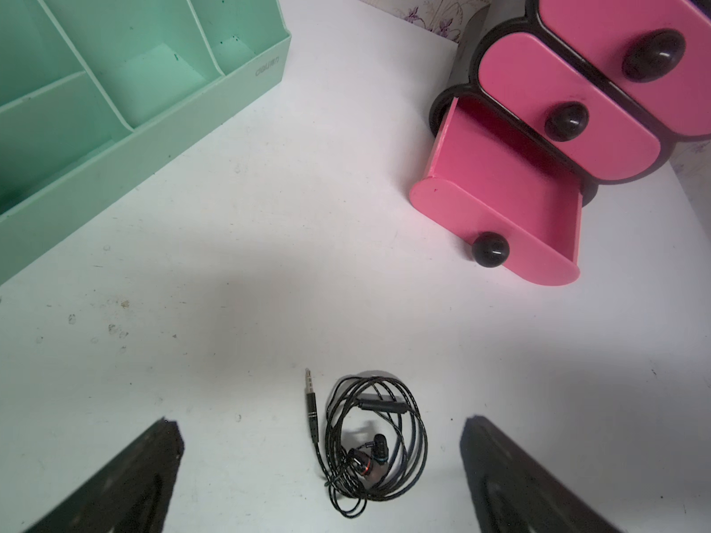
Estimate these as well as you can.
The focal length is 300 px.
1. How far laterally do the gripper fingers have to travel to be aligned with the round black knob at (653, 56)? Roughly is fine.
0.22 m right.
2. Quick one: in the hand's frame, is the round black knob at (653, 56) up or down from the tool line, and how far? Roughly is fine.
0.11 m up.
